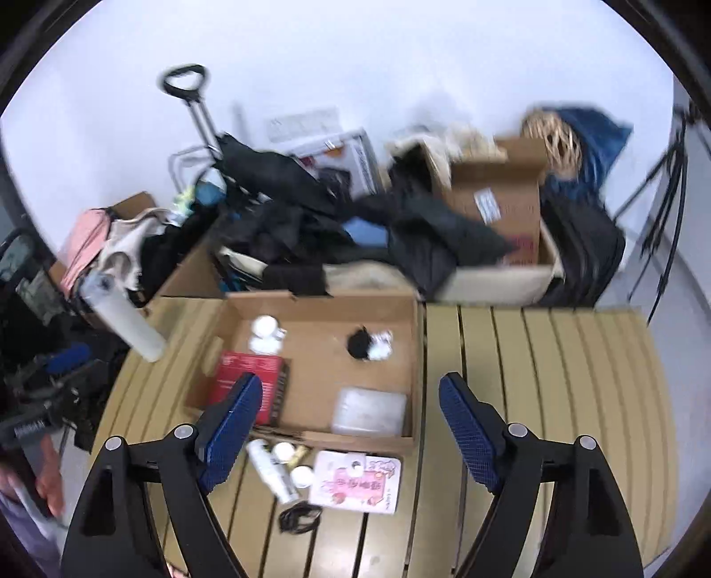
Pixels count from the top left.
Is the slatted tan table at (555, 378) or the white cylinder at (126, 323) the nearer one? The slatted tan table.
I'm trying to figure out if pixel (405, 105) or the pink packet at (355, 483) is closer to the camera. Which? The pink packet at (355, 483).
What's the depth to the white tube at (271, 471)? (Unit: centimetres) ~28.0 centimetres.
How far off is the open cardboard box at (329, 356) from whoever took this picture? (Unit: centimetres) ~40.1 centimetres.
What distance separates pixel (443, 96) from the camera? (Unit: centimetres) ~57.4 centimetres.
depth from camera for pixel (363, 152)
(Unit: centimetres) ~69.0 centimetres.
